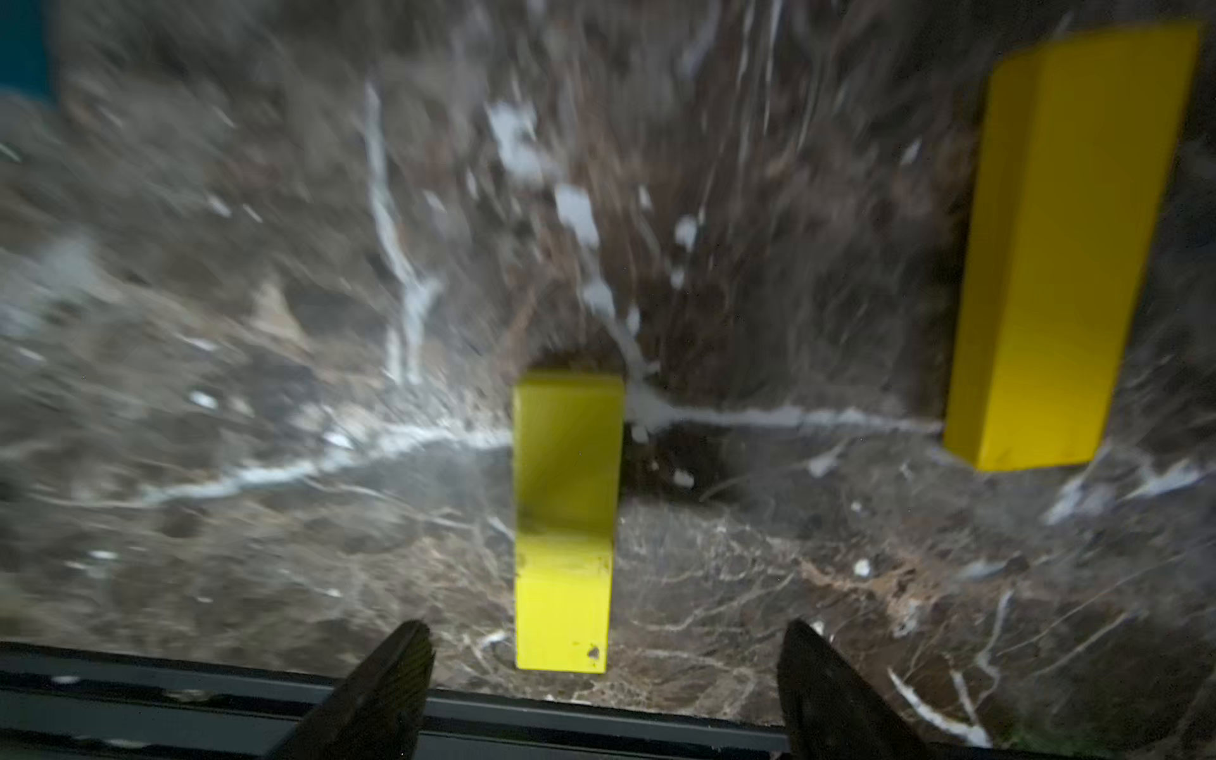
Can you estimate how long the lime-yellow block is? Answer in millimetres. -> About 90 mm.
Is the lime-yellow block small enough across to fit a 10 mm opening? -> no
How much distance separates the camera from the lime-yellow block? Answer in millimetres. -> About 119 mm.
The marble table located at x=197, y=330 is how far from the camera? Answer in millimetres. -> Its depth is about 119 mm.
